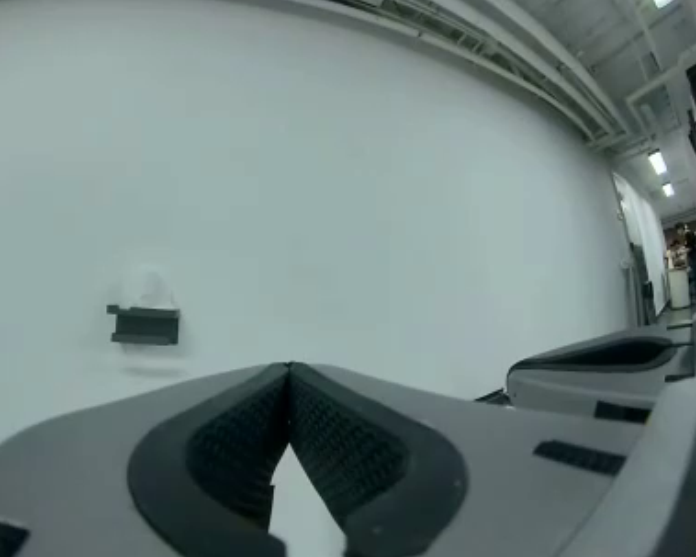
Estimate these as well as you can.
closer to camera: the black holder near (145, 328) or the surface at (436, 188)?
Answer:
The black holder near (145, 328).
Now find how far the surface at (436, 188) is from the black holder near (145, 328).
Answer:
Roughly 116.5 centimetres.
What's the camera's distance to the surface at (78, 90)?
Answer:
Roughly 50.7 centimetres.
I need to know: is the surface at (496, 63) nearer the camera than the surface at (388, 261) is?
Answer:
No.
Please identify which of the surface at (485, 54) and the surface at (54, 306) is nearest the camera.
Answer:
The surface at (54, 306).
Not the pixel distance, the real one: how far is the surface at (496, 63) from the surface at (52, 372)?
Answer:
Roughly 272.1 centimetres.
